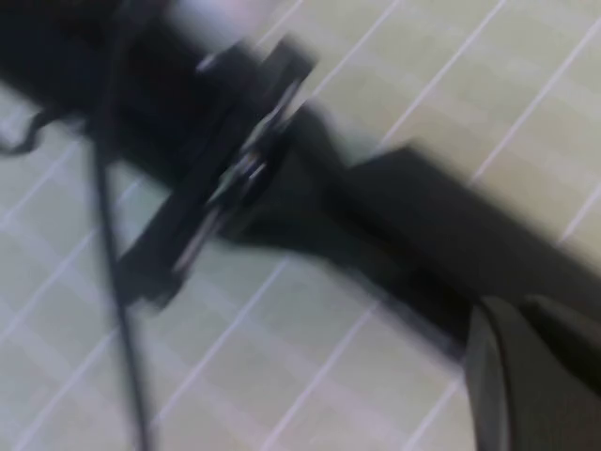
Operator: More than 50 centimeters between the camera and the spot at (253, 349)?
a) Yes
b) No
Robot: b) No
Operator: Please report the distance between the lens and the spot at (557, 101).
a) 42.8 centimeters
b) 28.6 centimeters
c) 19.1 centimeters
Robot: b) 28.6 centimeters
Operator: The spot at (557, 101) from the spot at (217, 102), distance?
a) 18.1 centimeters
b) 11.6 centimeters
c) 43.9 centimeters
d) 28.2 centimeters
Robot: a) 18.1 centimeters
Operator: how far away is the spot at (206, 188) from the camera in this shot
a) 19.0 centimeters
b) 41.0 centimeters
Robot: a) 19.0 centimeters
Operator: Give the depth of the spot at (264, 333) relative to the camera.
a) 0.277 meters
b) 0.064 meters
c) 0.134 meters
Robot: a) 0.277 meters
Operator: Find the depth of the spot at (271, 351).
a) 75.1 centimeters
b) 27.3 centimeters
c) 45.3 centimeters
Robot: b) 27.3 centimeters
